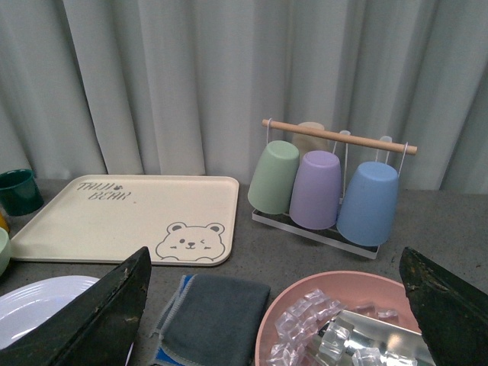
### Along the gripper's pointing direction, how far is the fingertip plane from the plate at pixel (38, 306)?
Around 18 centimetres

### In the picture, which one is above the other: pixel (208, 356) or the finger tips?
The finger tips

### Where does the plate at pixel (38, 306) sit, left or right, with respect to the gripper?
Left

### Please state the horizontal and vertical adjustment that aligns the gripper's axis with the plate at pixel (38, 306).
28 centimetres left, then 26 centimetres down

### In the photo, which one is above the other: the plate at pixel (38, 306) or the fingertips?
The fingertips

